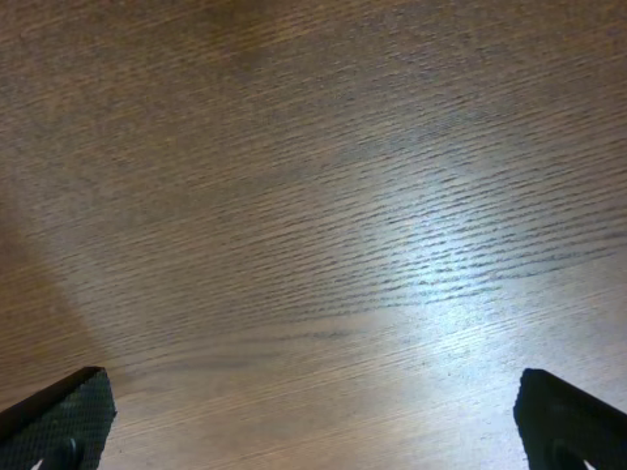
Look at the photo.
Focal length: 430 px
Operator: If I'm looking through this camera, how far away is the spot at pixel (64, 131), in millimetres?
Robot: about 142 millimetres
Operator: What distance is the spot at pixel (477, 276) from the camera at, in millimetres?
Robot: about 200 millimetres
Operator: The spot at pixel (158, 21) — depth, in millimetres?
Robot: about 130 millimetres
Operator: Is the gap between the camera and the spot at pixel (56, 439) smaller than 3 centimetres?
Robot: no
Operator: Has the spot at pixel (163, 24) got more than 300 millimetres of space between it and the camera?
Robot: no
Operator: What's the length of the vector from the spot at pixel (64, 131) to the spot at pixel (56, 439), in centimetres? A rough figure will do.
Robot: about 11 centimetres
